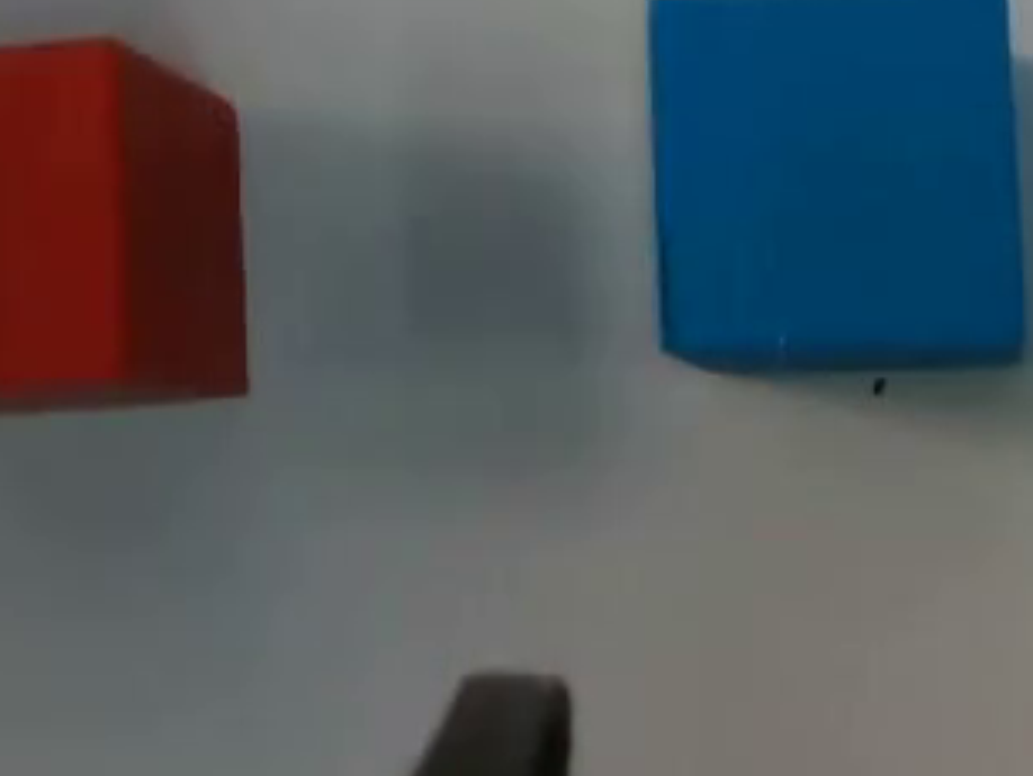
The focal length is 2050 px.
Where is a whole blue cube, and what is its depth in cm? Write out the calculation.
Position in the image: (835, 167)
Endpoints: (658, 186), (1015, 168)
Size in the image = sqrt((1015 - 658)^2 + (186 - 168)^2) = 357 px
Physical size ≈ 4.8 cm
Depth = focal length * physical size / size in the image = 2050 * 4.8 / 357 = 27.6 cm
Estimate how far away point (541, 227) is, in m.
0.333
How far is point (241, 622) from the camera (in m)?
0.333
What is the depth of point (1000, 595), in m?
0.315
